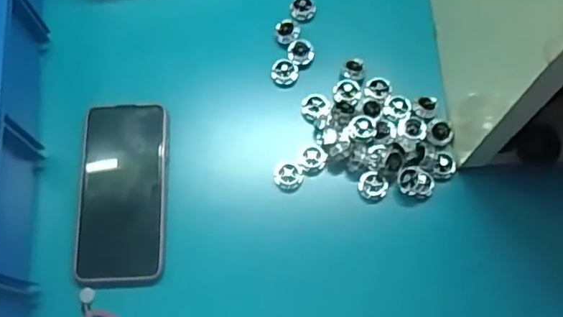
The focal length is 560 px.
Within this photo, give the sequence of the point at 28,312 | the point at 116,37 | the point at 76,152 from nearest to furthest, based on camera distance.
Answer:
1. the point at 28,312
2. the point at 76,152
3. the point at 116,37

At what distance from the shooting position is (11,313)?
495mm

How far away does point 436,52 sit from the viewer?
595mm

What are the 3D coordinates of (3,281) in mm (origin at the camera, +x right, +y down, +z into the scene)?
(-243, 108, 495)

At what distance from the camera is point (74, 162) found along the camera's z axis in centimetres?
55.9

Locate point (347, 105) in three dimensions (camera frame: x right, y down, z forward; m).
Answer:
(0.065, -0.052, 0.556)

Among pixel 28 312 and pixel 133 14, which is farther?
pixel 133 14

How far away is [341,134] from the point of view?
21.30 inches

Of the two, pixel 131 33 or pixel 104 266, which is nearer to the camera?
pixel 104 266

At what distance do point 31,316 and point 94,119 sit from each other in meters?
0.192

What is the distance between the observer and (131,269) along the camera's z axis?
0.502 m

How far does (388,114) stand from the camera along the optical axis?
554 millimetres

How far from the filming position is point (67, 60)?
60.8 cm

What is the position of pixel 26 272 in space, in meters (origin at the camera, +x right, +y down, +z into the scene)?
(-0.234, 0.105, 0.518)

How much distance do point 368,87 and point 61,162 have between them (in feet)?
1.029

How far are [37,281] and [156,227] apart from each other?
0.117 meters

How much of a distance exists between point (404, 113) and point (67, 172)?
336mm

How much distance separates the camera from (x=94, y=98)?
0.602 meters

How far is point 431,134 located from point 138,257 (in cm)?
29.7

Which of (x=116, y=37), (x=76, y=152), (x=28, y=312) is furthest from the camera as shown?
(x=116, y=37)

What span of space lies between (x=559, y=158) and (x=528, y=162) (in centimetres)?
2.7

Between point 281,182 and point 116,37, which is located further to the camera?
point 116,37

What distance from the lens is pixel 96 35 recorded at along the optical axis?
2.072 feet
